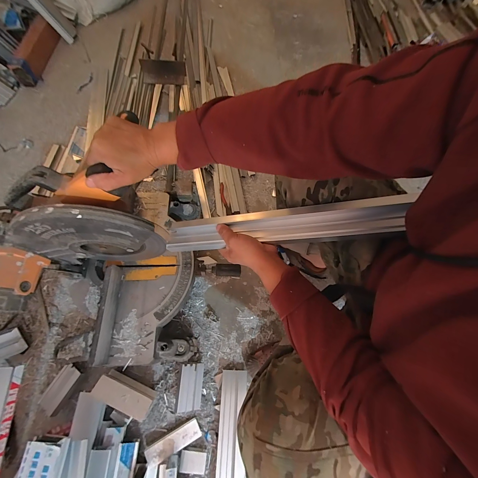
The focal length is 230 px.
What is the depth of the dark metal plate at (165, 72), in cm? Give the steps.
Edge pixels: (140, 70), (186, 73)
Physical span ≈ 18.6 cm
Apparent span = √((186 − 140)² + (73 − 70)²) = 46 px
Depth = focal length × physical span ÷ apparent span = 230 × 18.6 ÷ 46 = 93.0 cm
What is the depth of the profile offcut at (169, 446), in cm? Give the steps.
Edge pixels: (146, 459), (199, 425)
Physical span ≈ 16.2 cm
Apparent span = √((199 − 146)² + (459 − 425)²) = 63 px
Depth = focal length × physical span ÷ apparent span = 230 × 16.2 ÷ 63 = 59.1 cm
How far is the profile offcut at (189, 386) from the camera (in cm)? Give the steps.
Edge pixels: (192, 364), (187, 413)
Physical span ≈ 13.6 cm
Apparent span = √((192 − 187)² + (413 − 364)²) = 49 px
Depth = focal length × physical span ÷ apparent span = 230 × 13.6 ÷ 49 = 63.8 cm
